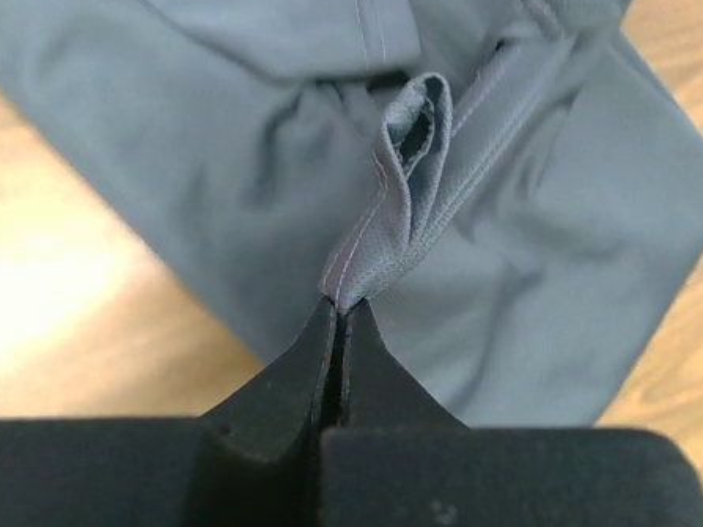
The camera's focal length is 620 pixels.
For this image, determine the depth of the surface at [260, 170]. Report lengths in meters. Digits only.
0.231
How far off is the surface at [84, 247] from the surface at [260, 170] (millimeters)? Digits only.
68
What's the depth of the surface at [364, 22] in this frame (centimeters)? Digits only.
23.3
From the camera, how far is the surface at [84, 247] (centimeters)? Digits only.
21.9
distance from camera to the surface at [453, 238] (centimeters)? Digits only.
24.2
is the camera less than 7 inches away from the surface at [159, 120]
no
